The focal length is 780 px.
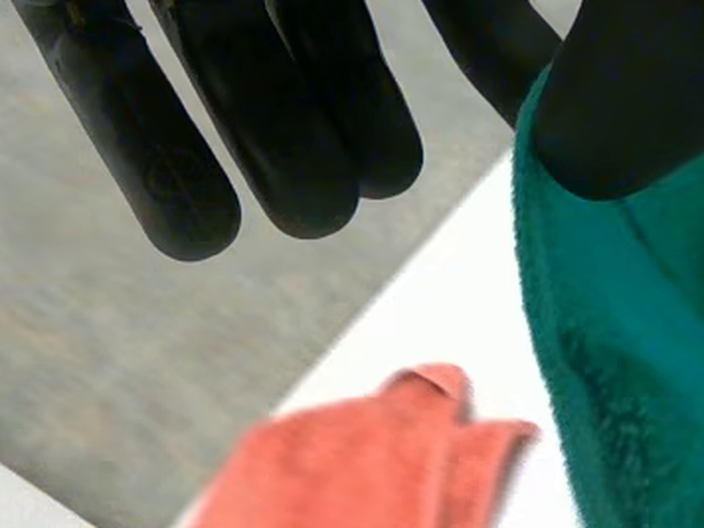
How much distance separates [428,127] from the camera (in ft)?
2.325

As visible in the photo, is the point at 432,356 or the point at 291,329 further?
the point at 291,329

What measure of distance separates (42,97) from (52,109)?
0.038ft

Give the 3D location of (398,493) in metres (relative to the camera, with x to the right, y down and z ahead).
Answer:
(0.023, 0.113, 0.385)

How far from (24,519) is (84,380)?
0.387ft

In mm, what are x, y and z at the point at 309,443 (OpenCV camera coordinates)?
(-23, 99, 430)

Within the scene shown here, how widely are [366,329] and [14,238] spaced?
303 millimetres

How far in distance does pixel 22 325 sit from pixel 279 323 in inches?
8.48

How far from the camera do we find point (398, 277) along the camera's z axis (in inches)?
28.35

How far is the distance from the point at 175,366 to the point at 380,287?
19.7 cm

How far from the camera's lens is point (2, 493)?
0.643 m

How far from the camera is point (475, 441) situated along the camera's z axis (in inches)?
15.09

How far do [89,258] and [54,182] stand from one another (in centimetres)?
6.8

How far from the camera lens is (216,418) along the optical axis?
0.717 metres

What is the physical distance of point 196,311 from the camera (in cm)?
69.5

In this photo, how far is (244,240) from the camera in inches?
27.27

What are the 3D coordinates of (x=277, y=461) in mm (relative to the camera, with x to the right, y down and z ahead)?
(-40, 108, 429)

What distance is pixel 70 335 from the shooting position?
67.7 cm

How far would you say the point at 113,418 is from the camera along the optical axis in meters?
0.698
